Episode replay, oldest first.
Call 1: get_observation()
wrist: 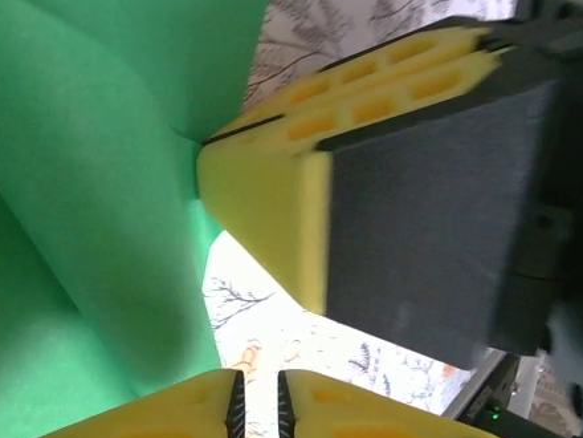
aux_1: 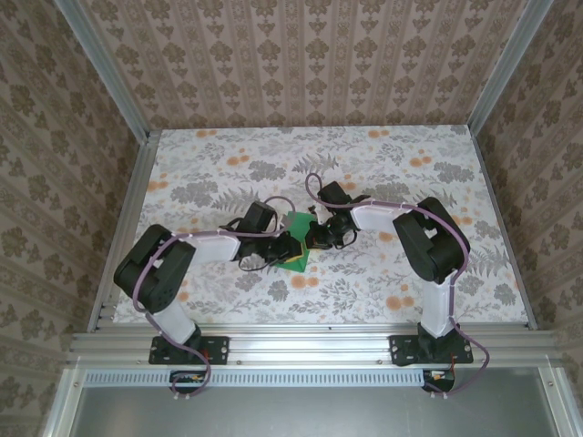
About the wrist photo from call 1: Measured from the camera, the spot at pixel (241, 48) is 11.8 cm away.
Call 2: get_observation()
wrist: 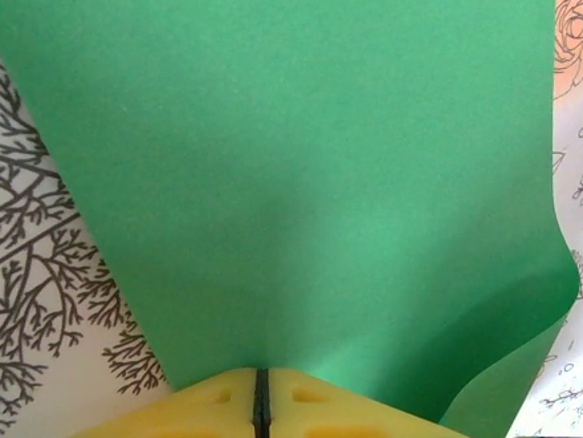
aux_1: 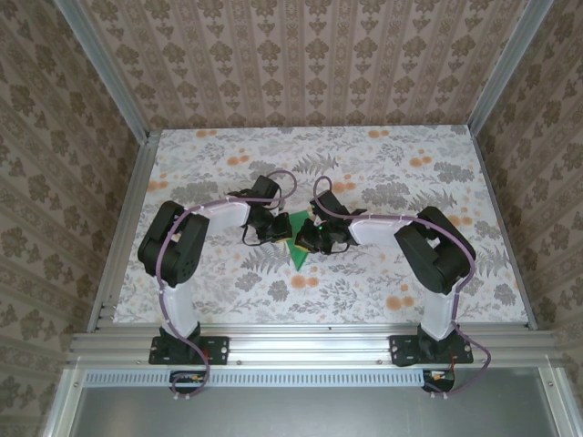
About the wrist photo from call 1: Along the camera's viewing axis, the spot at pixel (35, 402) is 10.0 cm out.
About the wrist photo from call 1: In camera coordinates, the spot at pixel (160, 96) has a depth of 10.4 cm.
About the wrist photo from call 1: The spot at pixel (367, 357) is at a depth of 23.2 cm.
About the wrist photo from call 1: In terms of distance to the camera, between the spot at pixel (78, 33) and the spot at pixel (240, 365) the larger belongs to the spot at pixel (240, 365).
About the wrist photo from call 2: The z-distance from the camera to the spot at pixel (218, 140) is 7.1 cm.
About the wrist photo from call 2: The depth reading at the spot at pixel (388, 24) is 8.1 cm.
